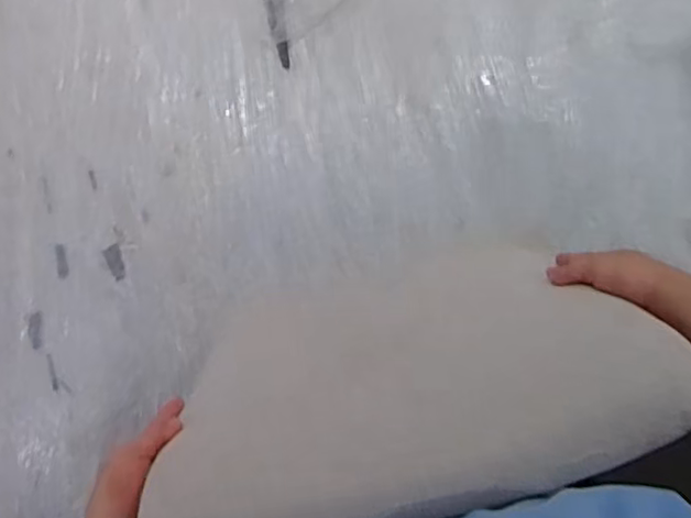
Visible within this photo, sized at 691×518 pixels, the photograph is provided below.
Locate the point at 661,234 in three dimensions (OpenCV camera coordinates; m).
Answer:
(0.409, -0.031, 0.906)

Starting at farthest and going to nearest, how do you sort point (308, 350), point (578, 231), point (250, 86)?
point (250, 86) → point (578, 231) → point (308, 350)

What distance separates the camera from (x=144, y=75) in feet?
3.288

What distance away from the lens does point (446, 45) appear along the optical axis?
3.125 feet

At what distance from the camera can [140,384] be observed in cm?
91.8

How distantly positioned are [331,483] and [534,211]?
532 mm

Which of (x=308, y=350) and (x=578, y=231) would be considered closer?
(x=308, y=350)

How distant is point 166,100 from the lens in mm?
994

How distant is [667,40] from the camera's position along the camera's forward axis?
36.56 inches

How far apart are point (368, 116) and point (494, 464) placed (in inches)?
23.20

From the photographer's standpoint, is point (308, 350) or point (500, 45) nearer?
point (308, 350)

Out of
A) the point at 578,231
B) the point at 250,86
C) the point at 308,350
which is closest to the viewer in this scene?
the point at 308,350

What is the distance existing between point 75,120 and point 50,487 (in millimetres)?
509

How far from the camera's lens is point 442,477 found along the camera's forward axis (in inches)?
18.68

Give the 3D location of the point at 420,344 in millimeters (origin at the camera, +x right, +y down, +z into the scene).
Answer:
(65, 74, 602)

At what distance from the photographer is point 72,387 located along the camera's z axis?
925 mm

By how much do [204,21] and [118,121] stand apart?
7.47 inches

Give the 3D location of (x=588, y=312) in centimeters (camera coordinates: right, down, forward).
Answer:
(20.2, 4.5, 58.3)

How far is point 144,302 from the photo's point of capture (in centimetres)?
93.8

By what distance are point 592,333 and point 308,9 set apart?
2.135 feet

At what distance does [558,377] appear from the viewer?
0.514 meters
